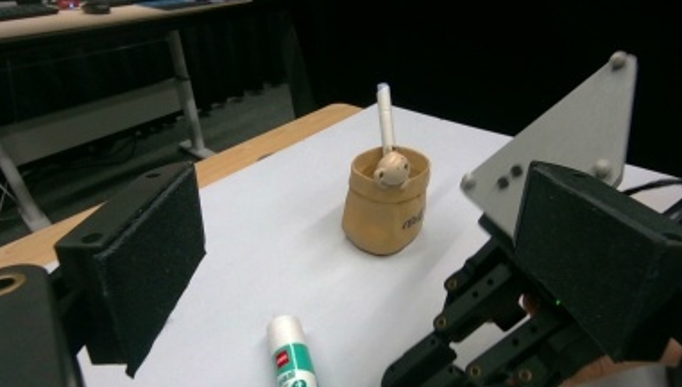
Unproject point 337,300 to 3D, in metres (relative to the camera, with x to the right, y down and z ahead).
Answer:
(-0.003, 0.089, 0.325)

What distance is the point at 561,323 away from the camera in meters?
0.170

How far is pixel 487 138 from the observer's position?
58.3 centimetres

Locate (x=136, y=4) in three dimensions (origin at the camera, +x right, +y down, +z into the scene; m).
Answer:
(-0.707, -0.654, 1.332)

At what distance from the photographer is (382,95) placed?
1.256 feet

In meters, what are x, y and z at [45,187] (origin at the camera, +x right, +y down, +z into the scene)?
(-1.382, -0.029, 1.775)

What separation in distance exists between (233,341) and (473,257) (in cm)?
19.0

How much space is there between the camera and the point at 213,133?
87.29 inches

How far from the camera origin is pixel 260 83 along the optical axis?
275.5 centimetres

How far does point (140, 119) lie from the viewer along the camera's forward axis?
176.1 centimetres

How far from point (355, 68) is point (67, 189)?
4.668ft

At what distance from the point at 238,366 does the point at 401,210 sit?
7.13 inches

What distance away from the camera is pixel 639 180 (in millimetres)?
468

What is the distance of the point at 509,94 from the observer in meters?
0.981

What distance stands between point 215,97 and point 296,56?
1115 mm

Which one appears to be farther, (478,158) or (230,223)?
(478,158)

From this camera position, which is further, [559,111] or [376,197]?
[376,197]

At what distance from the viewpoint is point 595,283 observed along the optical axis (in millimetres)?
76

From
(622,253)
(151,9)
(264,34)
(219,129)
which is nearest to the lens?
(622,253)

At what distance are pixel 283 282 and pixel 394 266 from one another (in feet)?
0.335

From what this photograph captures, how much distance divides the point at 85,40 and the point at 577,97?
1218mm

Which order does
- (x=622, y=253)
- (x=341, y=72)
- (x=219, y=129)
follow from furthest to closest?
(x=219, y=129) → (x=341, y=72) → (x=622, y=253)

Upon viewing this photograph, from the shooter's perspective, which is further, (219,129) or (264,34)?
(264,34)
